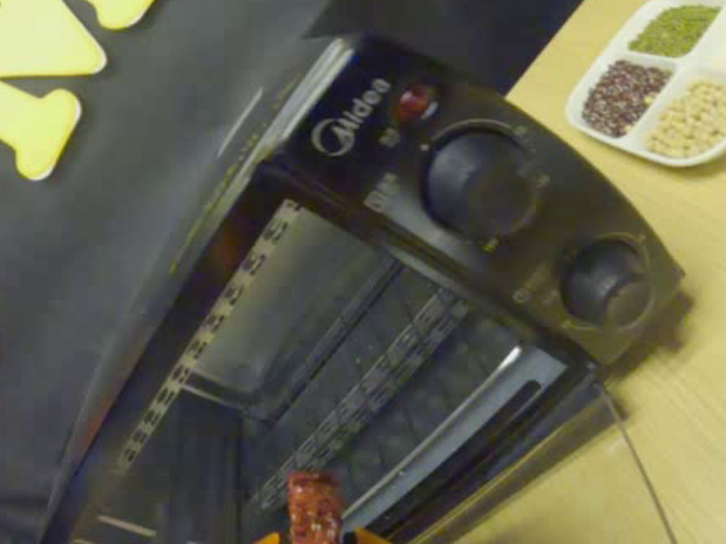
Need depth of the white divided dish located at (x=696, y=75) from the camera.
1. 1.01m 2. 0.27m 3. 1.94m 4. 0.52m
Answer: 2
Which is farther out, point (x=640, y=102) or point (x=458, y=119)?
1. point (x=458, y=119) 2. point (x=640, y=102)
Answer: 2
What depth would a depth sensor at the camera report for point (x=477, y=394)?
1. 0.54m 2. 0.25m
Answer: 2
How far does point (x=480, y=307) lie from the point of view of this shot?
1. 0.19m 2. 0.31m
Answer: 1
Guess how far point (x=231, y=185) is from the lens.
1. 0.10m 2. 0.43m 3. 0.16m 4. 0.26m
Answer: 3
